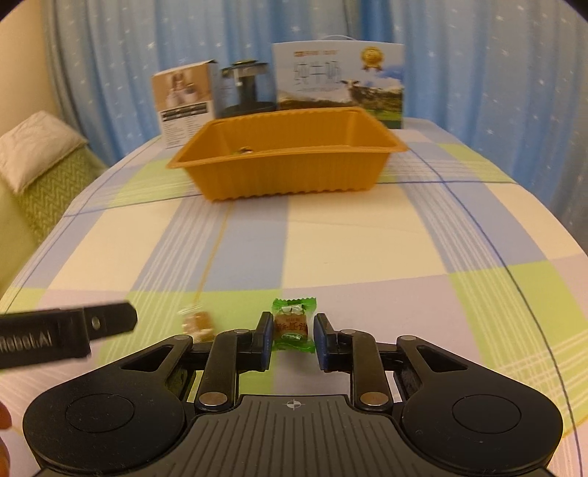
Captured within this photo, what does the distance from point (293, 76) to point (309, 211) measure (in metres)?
0.358

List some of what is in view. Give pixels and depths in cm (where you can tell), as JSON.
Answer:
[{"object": "milk carton", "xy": [338, 81], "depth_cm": 48.1}, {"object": "clear-wrapped brown candy", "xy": [199, 323]}, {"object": "dark glass kettle", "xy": [246, 88]}, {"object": "orange tray", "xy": [294, 176], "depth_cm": 30.6}, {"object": "small printed box", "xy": [186, 103], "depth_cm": 50.0}, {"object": "green-wrapped candy", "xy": [294, 327], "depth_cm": 13.7}]

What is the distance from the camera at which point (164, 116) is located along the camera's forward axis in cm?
51.2

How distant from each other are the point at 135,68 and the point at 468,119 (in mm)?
1251

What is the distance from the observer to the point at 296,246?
10.31 inches

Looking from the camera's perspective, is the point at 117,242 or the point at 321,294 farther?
the point at 117,242

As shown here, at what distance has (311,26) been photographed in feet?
1.764

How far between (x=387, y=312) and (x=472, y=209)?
206 millimetres

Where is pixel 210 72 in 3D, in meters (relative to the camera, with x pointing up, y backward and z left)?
(0.387, -0.473, 0.178)

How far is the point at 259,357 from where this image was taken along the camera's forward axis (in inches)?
3.46

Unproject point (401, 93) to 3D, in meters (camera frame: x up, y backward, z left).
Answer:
(0.348, -0.489, -0.233)

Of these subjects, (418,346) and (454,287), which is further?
(454,287)

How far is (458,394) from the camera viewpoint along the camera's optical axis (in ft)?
0.171

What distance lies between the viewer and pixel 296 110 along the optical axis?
42.2 cm

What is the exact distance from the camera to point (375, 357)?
0.076 meters

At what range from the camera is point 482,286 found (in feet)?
0.655

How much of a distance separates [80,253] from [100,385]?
33.0 cm

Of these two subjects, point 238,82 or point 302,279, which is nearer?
point 302,279
